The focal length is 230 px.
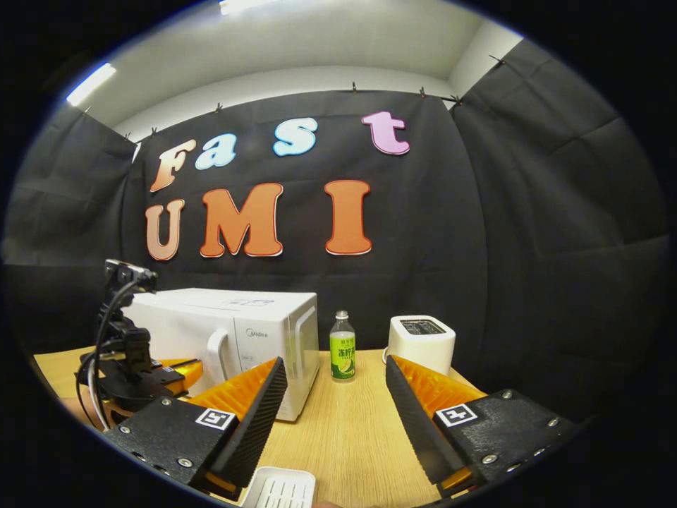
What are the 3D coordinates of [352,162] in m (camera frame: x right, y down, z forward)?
(0.055, -0.399, 0.798)

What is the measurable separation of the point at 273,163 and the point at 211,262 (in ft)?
1.682

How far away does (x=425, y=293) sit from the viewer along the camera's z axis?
2.456 feet

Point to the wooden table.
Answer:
[352,430]

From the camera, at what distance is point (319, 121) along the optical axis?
0.826m

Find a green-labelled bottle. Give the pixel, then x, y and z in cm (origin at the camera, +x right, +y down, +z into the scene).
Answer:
[342,347], at (1.0, 24.1, 47.0)

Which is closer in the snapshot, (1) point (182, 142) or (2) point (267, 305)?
(2) point (267, 305)

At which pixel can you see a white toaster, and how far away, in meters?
(421, 342), 0.373 meters

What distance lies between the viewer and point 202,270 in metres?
0.790

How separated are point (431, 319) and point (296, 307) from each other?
32.7cm

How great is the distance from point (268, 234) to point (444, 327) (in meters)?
0.655

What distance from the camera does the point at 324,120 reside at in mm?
826

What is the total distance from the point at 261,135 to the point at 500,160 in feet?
3.319

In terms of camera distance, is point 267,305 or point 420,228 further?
point 420,228

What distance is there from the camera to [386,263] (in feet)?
2.510

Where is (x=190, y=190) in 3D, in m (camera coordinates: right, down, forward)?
(-0.665, -0.333, 0.813)

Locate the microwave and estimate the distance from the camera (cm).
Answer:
(246, 331), 29.1 cm

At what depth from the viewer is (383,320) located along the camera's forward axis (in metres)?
0.749

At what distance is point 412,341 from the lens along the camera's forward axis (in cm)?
38.0

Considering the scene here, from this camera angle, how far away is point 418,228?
0.769 meters

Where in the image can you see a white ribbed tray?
[281, 488]

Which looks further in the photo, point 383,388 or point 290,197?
point 290,197
